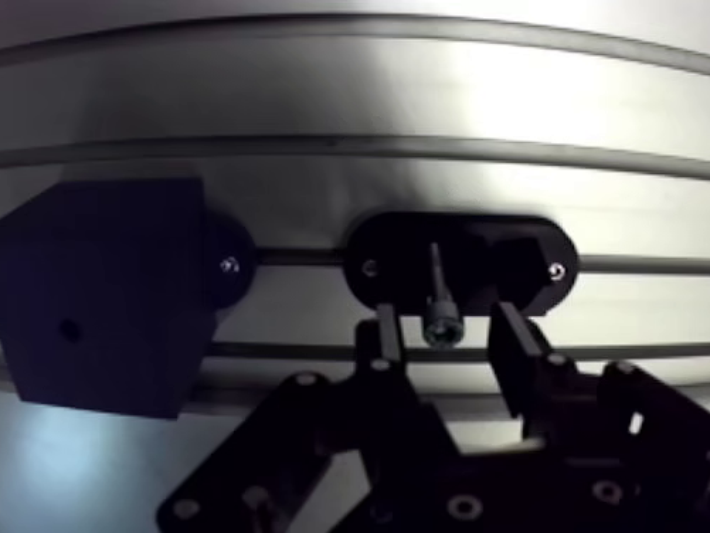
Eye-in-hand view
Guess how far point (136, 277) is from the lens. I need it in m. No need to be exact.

0.17 meters

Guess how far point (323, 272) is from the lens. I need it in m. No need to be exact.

0.24 meters

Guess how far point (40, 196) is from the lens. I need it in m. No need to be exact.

0.21 meters

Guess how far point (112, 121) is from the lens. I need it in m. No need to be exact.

0.21 meters

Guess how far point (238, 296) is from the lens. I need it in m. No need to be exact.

0.24 meters

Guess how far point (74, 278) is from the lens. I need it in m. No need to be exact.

0.17 meters

